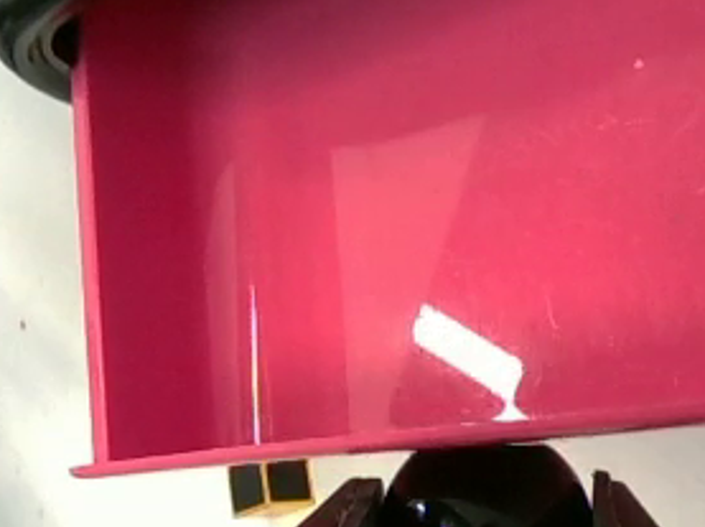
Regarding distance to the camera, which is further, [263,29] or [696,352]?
[263,29]

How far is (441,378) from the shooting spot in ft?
0.568

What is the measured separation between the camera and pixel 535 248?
0.161 m

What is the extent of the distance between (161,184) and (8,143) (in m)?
0.444

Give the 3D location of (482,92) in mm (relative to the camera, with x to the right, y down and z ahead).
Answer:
(22, -28, 169)

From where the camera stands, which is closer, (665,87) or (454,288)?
(665,87)

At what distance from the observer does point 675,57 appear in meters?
0.144

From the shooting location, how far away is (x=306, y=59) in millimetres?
197

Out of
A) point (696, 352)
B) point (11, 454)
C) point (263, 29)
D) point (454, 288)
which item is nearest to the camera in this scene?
point (696, 352)

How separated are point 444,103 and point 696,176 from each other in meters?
0.049

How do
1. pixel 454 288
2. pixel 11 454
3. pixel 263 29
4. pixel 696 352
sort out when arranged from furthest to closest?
1. pixel 11 454
2. pixel 263 29
3. pixel 454 288
4. pixel 696 352

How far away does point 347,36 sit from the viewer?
0.620 feet

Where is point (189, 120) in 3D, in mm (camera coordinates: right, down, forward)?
(-32, -28, 215)

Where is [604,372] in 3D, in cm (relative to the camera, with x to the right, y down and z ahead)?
(3.9, 1.7, 15.1)

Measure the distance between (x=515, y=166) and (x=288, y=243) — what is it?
0.182ft

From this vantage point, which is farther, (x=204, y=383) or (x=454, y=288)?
(x=204, y=383)

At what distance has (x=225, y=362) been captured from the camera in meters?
0.210

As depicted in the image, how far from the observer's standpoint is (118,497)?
0.494 metres

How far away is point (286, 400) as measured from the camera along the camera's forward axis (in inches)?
7.97

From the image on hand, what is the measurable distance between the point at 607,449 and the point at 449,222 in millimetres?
145

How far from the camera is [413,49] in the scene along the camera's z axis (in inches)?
7.02

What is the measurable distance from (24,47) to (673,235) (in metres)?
0.124
